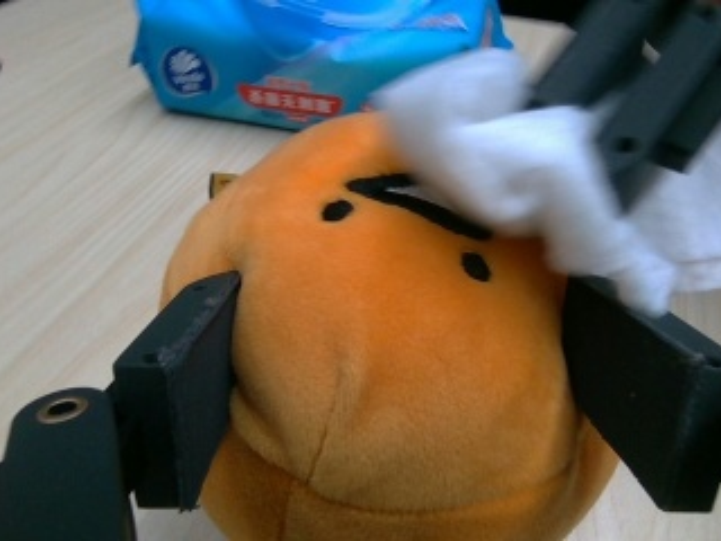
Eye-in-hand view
Prompt: At what distance from the camera does the orange plush at pixel column 390, row 361 appear, in cm? Just the number.
Response: 7.4

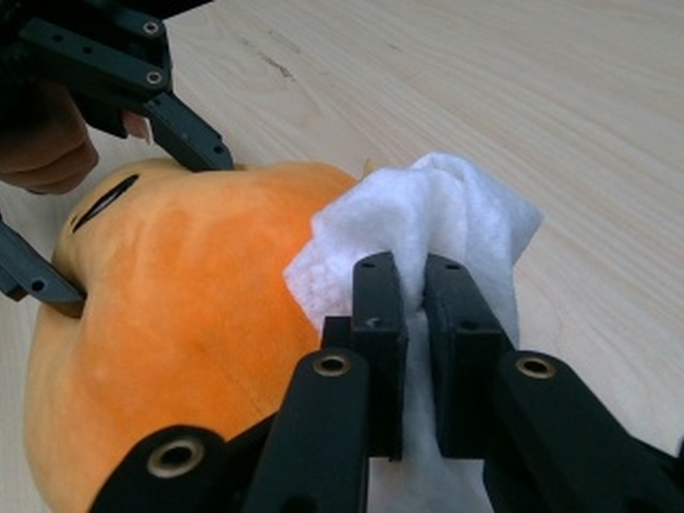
Prompt: At what distance from the camera does the white wipe at pixel column 420, row 229 appear, in cm? Just the number.
Response: 10.0

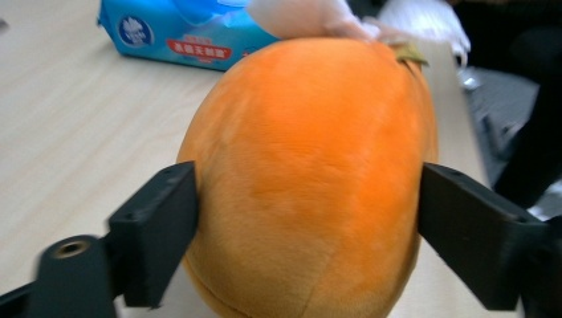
Prompt: At what distance from the camera does the spot at column 179, row 27 appear, in cm? Just the number.
Response: 24.9

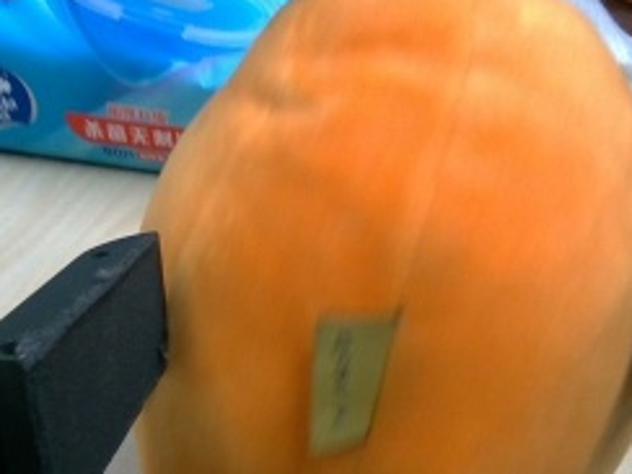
Prompt: At what distance from the camera does the spot at column 270, row 301 appear, in cm? Just the number.
Response: 8.1

